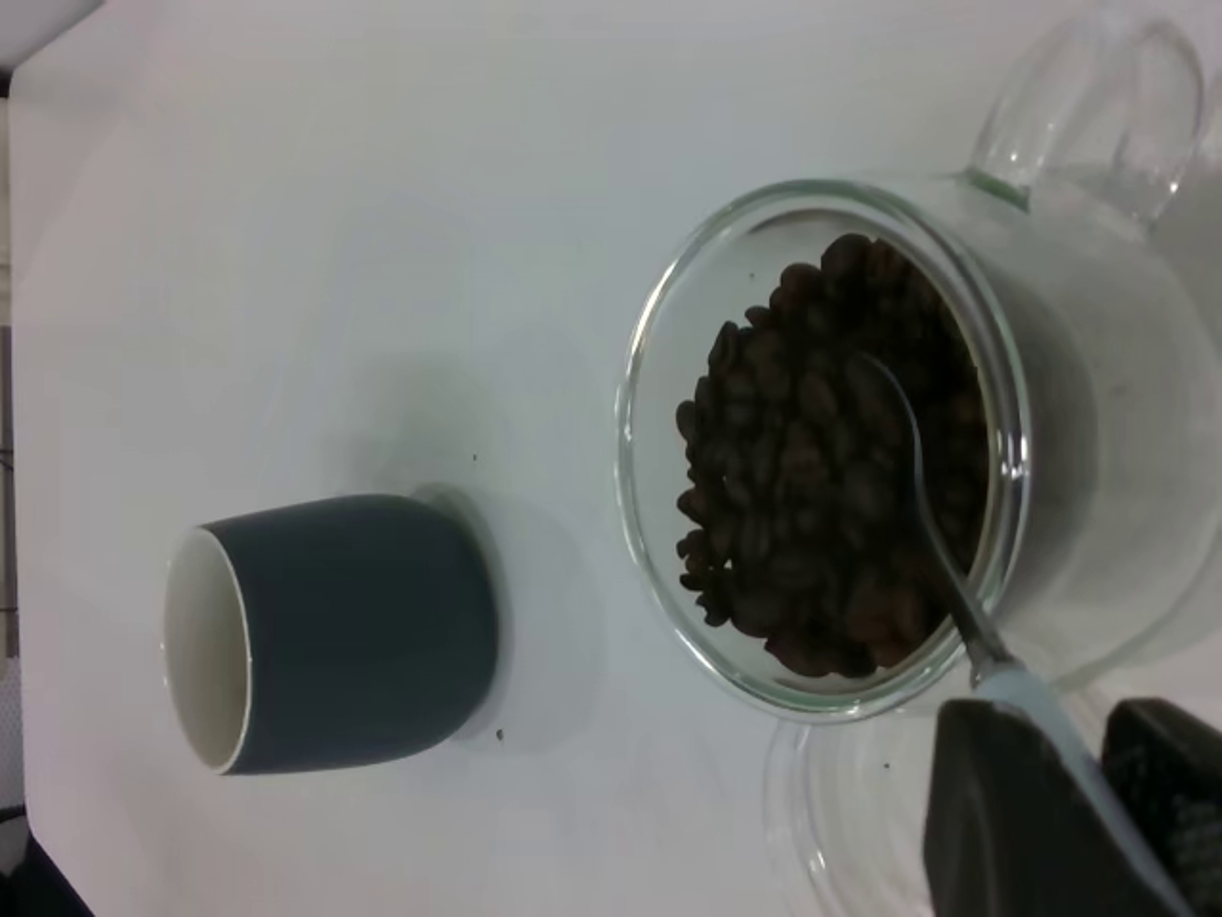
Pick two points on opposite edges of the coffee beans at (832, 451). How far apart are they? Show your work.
True size: about 7.2 cm
Endpoints: (832, 243), (832, 675)
Size in the image = 675 - 243 = 432 px
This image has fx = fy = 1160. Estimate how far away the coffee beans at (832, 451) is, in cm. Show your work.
Depth = focal length * true size / size in the image = 1160 * 7.2 / 432 = 19.3 cm
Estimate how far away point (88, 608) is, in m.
0.77
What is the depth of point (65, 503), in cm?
79.7
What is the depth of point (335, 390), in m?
0.48
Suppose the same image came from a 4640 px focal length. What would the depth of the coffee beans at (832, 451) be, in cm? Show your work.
Depth = focal length * true size / size in the image = 4640 * 7.2 / 432 = 77.3 cm
